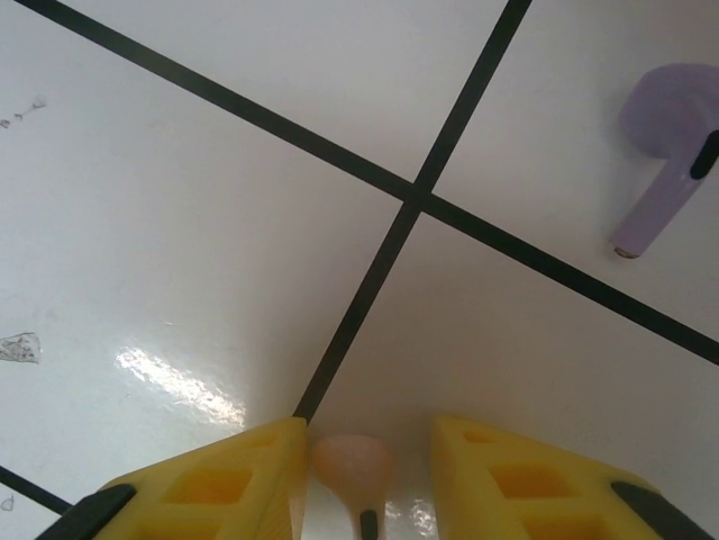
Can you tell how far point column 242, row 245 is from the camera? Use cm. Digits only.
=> 9
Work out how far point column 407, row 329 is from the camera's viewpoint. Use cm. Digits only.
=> 9
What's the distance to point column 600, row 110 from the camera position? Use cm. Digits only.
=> 8
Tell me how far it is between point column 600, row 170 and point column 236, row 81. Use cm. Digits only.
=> 7
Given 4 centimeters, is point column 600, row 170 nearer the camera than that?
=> no
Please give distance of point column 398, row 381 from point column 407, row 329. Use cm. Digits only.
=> 1
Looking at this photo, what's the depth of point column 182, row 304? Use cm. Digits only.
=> 9
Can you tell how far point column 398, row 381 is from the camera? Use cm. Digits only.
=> 9
